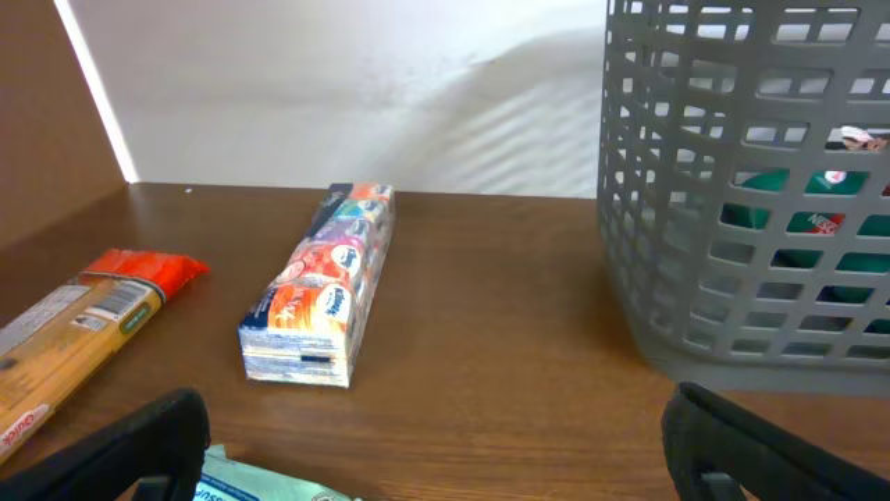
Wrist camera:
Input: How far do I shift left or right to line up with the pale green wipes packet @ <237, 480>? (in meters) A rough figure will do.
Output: 0.11 to the left
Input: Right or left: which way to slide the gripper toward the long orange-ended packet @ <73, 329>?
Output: left
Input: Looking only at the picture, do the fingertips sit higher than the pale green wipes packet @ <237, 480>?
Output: yes
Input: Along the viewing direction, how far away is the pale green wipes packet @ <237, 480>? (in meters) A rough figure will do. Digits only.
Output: 0.23
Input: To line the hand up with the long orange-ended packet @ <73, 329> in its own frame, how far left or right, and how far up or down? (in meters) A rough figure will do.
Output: 0.28 to the left, 0.13 down
